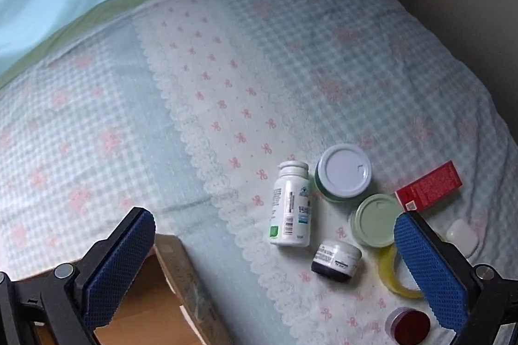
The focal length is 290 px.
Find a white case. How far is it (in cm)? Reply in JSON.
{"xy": [463, 235], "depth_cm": 33.0}
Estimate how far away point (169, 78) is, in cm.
43.8
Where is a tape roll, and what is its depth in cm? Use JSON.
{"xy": [391, 275], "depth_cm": 31.1}
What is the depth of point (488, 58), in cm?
52.6
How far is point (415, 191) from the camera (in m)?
0.337
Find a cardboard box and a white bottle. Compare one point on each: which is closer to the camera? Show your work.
Cardboard box: pixel (165, 323), depth ≈ 29.3 cm
White bottle: pixel (290, 206), depth ≈ 32.5 cm
Compare the depths: 29.3 < 32.5
Answer: cardboard box
